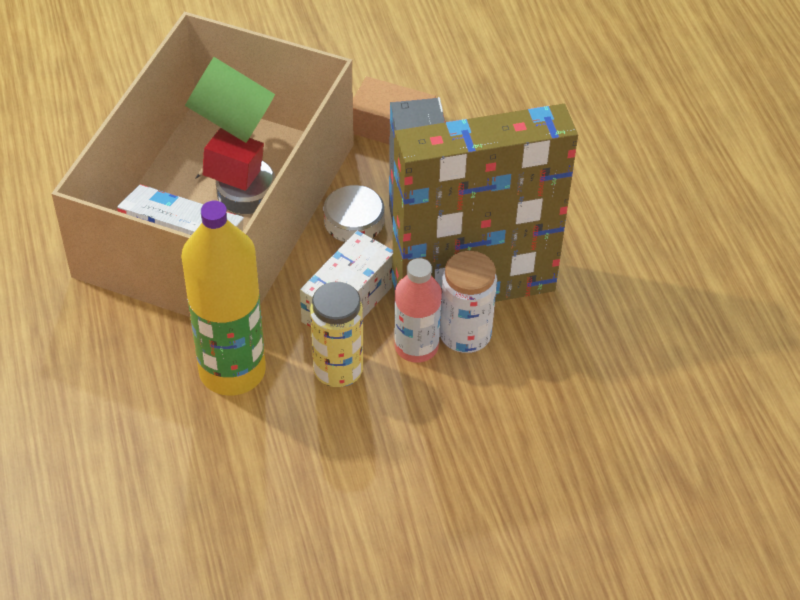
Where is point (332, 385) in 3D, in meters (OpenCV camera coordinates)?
(-0.088, 0.111, 2.031)

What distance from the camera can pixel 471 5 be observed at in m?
2.508

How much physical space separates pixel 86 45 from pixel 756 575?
4.251 ft

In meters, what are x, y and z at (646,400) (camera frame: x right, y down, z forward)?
(0.320, 0.131, 2.034)

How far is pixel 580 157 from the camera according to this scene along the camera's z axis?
2.303 m

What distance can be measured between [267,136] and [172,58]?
18.4 cm

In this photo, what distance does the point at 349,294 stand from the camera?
194.6 centimetres

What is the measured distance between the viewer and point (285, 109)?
2303 millimetres

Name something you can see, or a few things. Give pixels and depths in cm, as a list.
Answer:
- box (486,195): 195.4 cm
- bottle (417,313): 198.4 cm

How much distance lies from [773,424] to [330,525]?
0.585 meters

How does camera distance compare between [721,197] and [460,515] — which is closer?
[460,515]

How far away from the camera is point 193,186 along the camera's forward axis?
7.389 feet

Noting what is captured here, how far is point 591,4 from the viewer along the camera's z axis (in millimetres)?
2514

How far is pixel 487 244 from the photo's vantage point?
6.660ft

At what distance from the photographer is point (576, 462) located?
1.973 metres

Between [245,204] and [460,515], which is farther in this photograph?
[245,204]

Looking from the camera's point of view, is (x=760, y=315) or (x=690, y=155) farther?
(x=690, y=155)

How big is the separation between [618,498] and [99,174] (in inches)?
32.11
